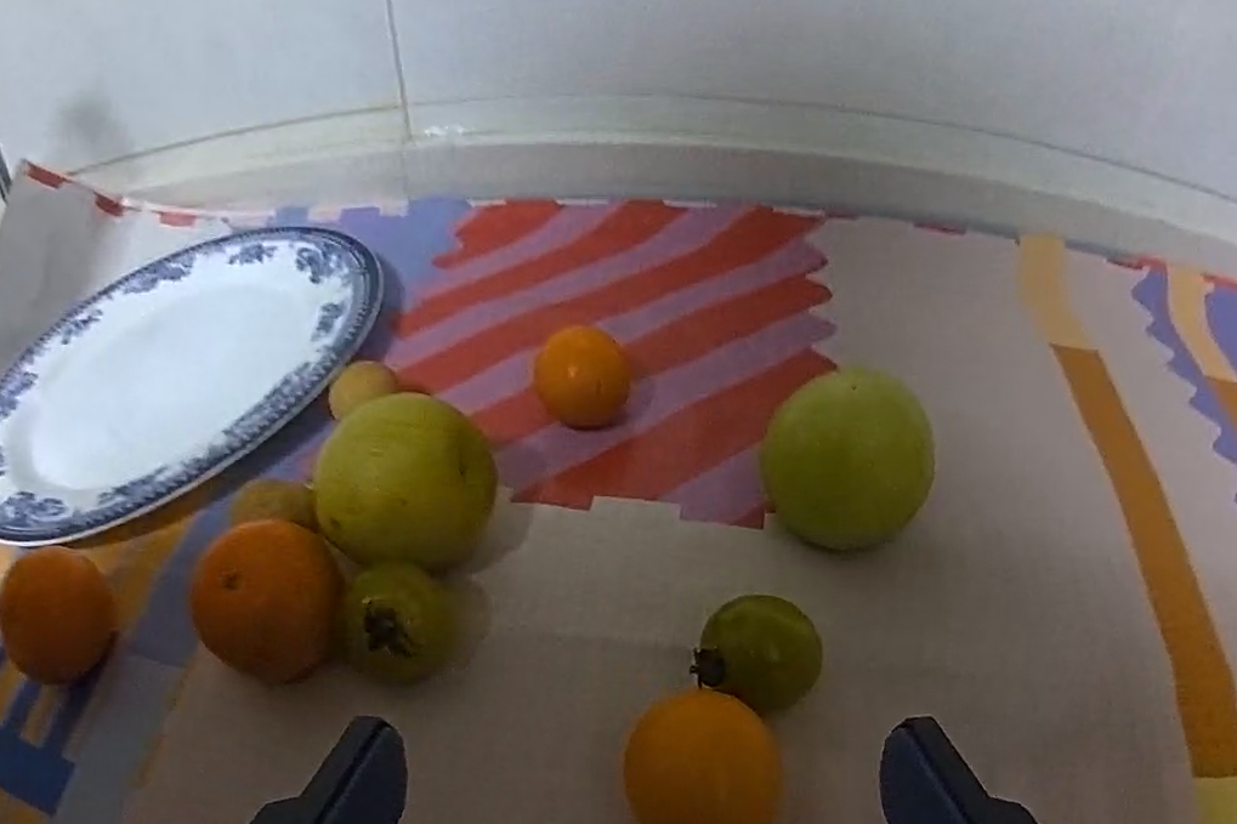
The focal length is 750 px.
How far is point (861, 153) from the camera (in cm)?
30.8
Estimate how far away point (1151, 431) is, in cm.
24.2
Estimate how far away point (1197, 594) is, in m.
0.191
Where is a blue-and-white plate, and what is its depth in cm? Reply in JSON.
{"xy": [148, 401], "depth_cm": 26.5}
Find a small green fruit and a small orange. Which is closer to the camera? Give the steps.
Small green fruit: pixel (761, 655), depth ≈ 16.1 cm
Small orange: pixel (585, 376), depth ≈ 22.9 cm
Depths: 16.1 < 22.9
Closer: small green fruit
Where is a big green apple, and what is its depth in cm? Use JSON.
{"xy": [406, 479], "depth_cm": 17.6}
